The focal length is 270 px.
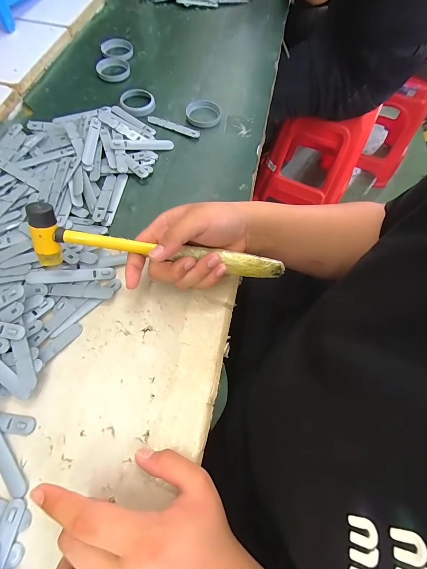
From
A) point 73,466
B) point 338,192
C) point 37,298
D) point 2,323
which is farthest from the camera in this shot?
point 338,192

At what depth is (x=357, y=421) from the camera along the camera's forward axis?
0.20 meters

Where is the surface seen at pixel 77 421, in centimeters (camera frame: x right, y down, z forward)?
(-13.4, 13.5, 27.1)

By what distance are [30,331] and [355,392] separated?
0.32 metres

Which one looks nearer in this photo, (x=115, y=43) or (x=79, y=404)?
(x=79, y=404)

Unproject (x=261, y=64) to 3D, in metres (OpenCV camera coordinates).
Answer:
(0.095, -0.436, 0.544)

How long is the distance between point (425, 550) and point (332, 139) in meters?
1.07

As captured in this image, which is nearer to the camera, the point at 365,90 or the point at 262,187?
the point at 365,90

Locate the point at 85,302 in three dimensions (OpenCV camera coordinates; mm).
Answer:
(-147, 21, 315)

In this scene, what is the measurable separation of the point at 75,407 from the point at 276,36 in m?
0.76

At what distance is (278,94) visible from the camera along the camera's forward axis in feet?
2.45

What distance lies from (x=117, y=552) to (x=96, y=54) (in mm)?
744

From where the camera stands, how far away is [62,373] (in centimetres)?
28.7

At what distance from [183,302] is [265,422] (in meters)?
0.16

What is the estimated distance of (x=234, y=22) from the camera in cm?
61.0

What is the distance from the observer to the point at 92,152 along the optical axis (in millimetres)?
403

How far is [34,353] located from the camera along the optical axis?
278 millimetres

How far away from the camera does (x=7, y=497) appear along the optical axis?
24.3 cm

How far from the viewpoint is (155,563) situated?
0.19 m

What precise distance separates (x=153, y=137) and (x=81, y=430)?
0.41 m

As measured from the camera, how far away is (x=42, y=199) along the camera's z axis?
36.1 centimetres

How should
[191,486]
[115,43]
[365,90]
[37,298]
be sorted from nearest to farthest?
1. [191,486]
2. [37,298]
3. [115,43]
4. [365,90]

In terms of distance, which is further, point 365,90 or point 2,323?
point 365,90
